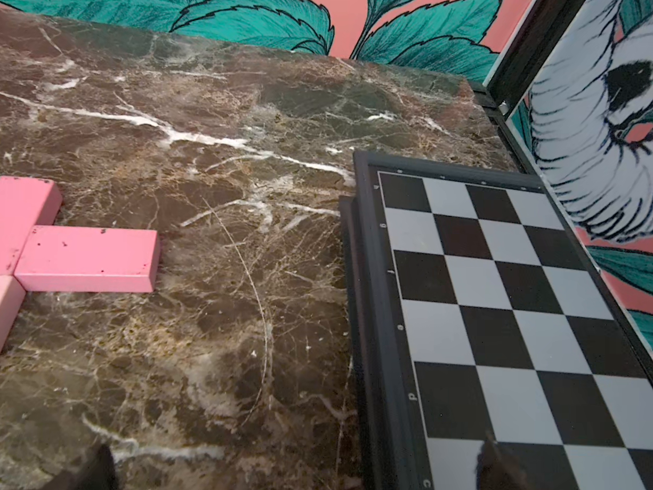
[request] What's the distance to the black-and-white checkered board @ x=526, y=368 from the camera position? Measure in metres.
[reply] 0.155 metres
[request] Left or right of the gripper: the black-and-white checkered board @ x=526, y=368?
[reply] Right
